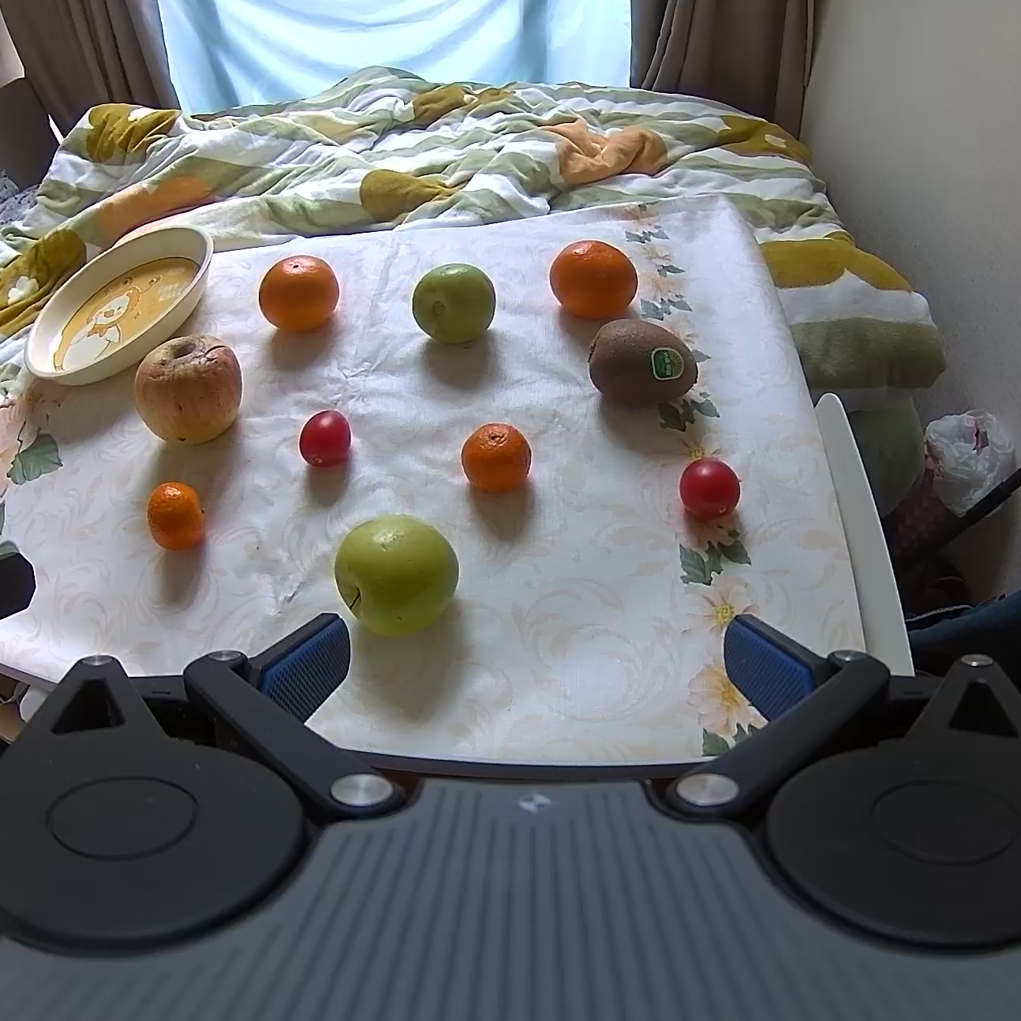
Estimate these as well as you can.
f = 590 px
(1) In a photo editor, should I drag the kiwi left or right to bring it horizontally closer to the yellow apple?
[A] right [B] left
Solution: B
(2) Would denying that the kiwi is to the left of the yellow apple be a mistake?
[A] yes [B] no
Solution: B
